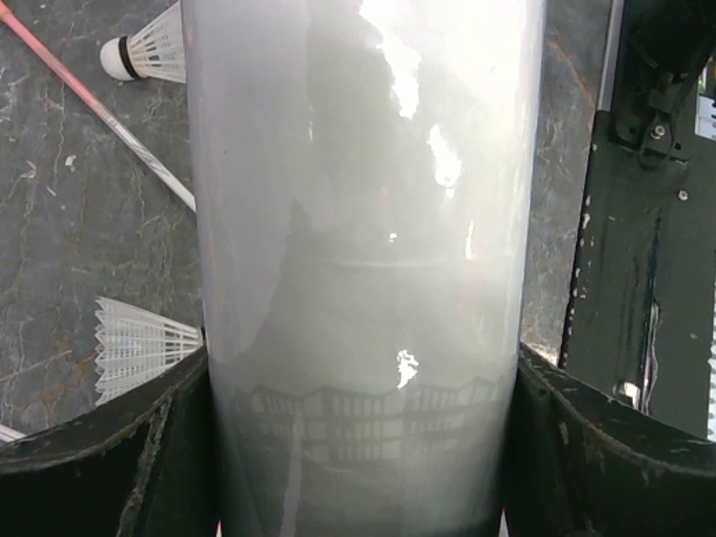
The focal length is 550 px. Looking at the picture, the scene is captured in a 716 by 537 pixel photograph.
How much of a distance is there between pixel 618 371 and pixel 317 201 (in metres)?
0.362

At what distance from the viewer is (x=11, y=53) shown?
364 mm

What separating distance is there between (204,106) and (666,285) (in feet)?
1.334

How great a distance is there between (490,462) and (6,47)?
1.348ft

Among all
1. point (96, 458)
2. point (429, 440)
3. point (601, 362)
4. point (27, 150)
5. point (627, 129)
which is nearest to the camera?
point (96, 458)

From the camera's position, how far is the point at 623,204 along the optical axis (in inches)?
16.20

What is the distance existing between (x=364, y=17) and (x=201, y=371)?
7.1cm

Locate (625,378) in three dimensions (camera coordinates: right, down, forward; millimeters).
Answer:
(188, 77, 375)

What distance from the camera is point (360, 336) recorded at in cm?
8.5

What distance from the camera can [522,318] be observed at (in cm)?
37.7

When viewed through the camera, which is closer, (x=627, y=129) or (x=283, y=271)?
(x=283, y=271)

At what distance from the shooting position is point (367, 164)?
3.12 inches

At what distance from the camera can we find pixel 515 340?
104 mm

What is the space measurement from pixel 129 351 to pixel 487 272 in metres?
0.288

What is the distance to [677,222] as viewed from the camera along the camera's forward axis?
0.414 m

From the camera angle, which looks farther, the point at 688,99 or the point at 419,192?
the point at 688,99

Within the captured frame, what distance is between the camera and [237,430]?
98mm

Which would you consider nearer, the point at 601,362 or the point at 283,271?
the point at 283,271

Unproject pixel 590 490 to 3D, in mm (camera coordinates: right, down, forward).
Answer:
(34, 33, 79)

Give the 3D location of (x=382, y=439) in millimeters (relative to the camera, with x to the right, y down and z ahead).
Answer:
(4, 28, 90)

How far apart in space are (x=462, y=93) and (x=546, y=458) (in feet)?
0.209

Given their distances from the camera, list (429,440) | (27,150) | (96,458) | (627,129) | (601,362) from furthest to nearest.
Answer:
(627,129) > (601,362) > (27,150) > (429,440) > (96,458)

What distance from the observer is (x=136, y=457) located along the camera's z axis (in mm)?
78
